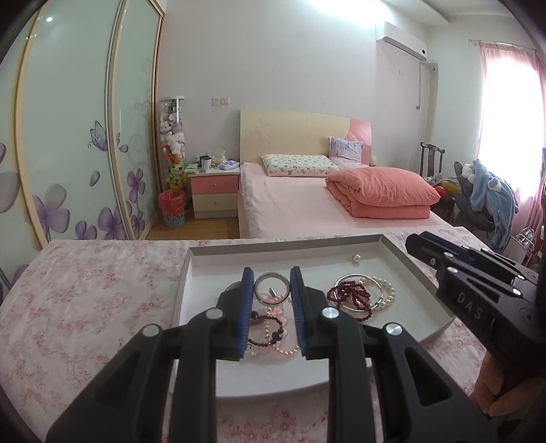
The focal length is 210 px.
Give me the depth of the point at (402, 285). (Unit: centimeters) 27.1 cm, roughly.
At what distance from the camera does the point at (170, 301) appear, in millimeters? 232 mm from the camera.
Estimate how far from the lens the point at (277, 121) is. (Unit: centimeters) Somewhere near 193.5 cm.
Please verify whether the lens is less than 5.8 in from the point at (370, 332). yes
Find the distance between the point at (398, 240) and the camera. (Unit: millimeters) Its depth is about 391 mm.
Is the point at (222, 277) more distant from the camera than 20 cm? yes
